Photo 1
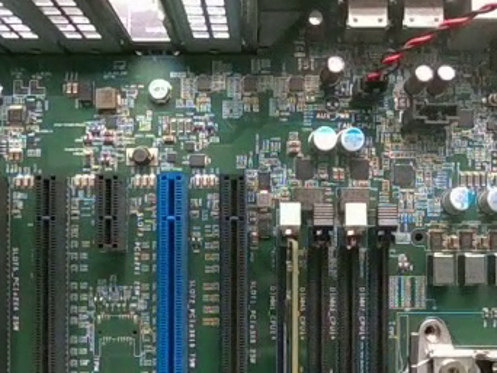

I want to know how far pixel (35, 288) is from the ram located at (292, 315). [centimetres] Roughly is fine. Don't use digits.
Nine centimetres.
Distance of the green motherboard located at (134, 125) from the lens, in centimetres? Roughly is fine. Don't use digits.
Twenty centimetres.
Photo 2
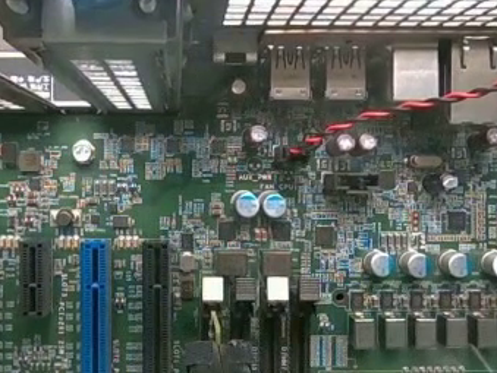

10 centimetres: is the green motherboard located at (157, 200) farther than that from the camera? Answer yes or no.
Yes.
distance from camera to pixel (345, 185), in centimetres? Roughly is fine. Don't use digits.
Twenty centimetres.
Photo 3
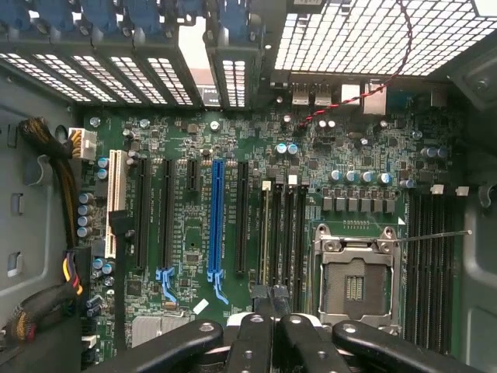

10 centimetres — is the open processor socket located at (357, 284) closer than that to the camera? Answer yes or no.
No.
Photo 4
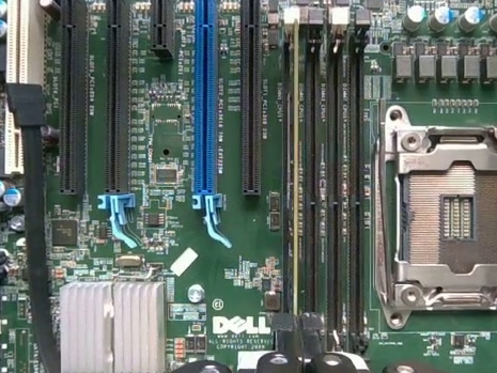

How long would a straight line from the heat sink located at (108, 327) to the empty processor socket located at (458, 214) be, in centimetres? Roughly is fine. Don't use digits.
Seventeen centimetres.
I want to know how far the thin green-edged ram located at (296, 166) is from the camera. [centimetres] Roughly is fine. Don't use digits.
Nineteen centimetres.
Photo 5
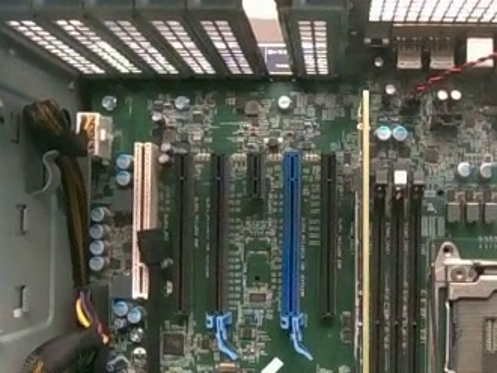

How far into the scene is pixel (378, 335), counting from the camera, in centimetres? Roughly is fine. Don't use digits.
Thirty-two centimetres.
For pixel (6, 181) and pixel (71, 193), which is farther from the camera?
Pixel (71, 193).
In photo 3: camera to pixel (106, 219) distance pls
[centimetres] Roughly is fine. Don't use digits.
Twenty-four centimetres.
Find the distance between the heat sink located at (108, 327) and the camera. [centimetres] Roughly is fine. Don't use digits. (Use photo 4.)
Nineteen centimetres.
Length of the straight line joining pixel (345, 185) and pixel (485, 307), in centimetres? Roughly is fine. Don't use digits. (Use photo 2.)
Seven centimetres.
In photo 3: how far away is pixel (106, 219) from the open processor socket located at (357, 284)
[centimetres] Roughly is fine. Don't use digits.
Twenty-one centimetres.
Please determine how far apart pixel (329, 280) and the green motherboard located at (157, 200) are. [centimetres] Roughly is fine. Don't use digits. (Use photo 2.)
Seven centimetres.
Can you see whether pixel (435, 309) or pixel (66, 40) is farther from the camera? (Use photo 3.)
Pixel (435, 309).
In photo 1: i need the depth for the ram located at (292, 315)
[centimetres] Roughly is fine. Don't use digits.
Nineteen centimetres.
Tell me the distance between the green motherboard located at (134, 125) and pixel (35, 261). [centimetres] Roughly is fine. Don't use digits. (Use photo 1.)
Six centimetres.
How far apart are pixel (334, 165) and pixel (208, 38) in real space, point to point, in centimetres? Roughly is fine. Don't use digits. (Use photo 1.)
Six centimetres.
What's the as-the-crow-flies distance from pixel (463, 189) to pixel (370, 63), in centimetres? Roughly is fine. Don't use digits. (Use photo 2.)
Six centimetres.
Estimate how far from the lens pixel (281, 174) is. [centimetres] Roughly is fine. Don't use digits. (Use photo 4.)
Twenty centimetres.
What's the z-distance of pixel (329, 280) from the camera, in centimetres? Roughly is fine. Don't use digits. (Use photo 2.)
Twenty-one centimetres.
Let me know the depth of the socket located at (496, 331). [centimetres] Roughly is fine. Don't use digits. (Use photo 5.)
Thirty-one centimetres.
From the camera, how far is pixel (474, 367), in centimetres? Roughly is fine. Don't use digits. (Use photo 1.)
Nineteen centimetres.
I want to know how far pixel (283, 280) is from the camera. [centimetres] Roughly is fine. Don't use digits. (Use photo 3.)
Twenty-five centimetres.
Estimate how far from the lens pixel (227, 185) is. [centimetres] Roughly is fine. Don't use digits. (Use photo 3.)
Twenty-six centimetres.
